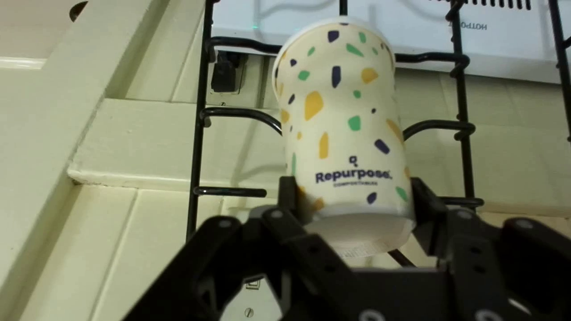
Prompt: Quick check: width of the upside-down cup? In centimeters, please.
Response: 5.8

Prompt: Need to know the nearer one: the upside-down cup or the black grate.
Response: upside-down cup

Prompt: Figure out the length of the upside-down cup. In centimeters, please.
Response: 13.0

